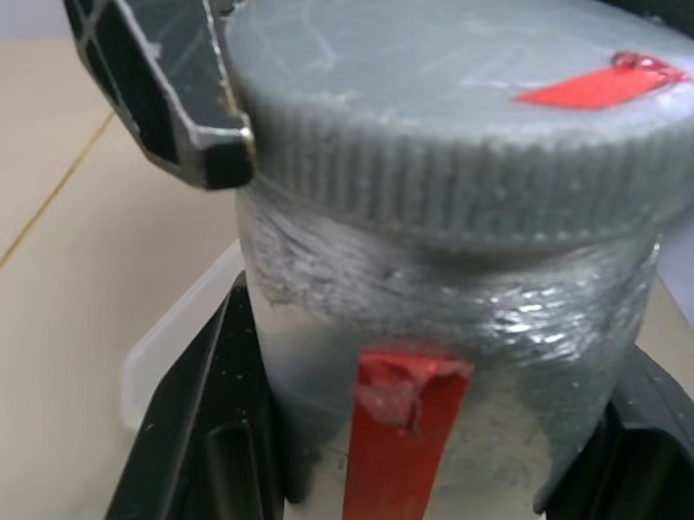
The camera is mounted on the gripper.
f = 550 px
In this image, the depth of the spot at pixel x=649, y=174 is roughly 1.9 in.
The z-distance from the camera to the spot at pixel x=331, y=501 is 2.6 in.
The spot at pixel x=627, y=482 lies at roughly 2.5 in from the camera.
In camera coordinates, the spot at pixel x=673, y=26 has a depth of 2.2 in.
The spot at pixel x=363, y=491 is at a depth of 2.4 in.
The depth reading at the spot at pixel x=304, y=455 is 2.6 in.
